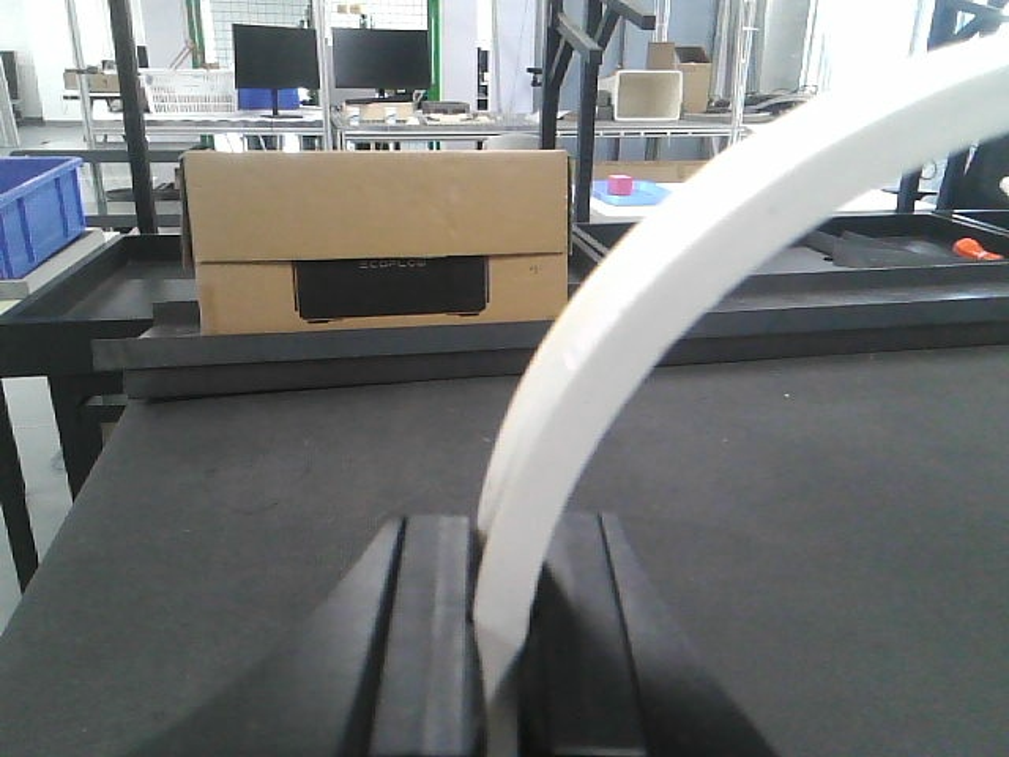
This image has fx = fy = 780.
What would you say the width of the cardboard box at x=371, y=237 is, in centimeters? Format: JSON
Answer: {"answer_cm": 21.0}
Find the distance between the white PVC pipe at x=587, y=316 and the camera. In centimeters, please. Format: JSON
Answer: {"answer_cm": 8.5}
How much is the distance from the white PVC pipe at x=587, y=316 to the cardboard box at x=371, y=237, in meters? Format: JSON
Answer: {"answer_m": 0.868}
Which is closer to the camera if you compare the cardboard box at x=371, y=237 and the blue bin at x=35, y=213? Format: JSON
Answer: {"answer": "cardboard box"}
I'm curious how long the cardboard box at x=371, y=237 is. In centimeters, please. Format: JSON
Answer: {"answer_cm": 45.1}
